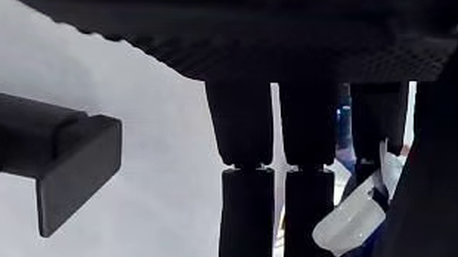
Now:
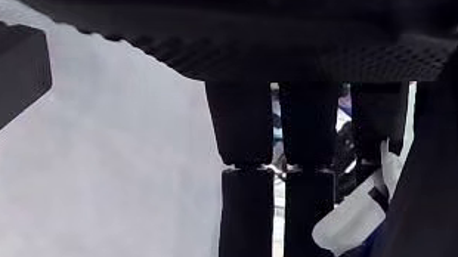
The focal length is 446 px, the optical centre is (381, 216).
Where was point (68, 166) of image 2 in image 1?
[119, 240]
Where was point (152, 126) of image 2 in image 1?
[201, 203]
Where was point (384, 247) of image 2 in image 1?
on the gripper
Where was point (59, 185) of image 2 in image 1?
out of view
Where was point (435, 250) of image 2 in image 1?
on the gripper
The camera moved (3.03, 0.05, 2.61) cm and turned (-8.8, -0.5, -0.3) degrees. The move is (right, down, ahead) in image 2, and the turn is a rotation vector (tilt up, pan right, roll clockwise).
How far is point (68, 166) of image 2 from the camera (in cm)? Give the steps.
Same point in image 1: (119, 240)
Lens distortion: small
Without the rotation = (119, 240) rotated by (8.8, 0.5, 0.3) degrees = (123, 170)
Disparity in x = 123 - 68 = 55 px
Pixels from centre = 123 - 381 = -258 px
Depth = (focal length · move right - pixels from centre · move ahead) / disparity = (446 · 3.03 - (-258) · 2.61) / 55 = (1351.38 - (-673.38)) / 55 = 2024.76 / 55 = 36.8 cm
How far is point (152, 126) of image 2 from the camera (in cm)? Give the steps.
Same point in image 1: (201, 203)
Lens distortion: small
Without the rotation = (201, 203) rotated by (8.8, 0.5, 0.3) degrees = (203, 133)
Disparity in x = 203 - 152 = 51 px
Pixels from centre = 203 - 381 = -178 px
Depth = (focal length · move right - pixels from centre · move ahead) / disparity = (446 · 3.03 - (-178) · 2.61) / 51 = (1351.38 - (-464.58)) / 51 = 1815.96 / 51 = 35.6 cm
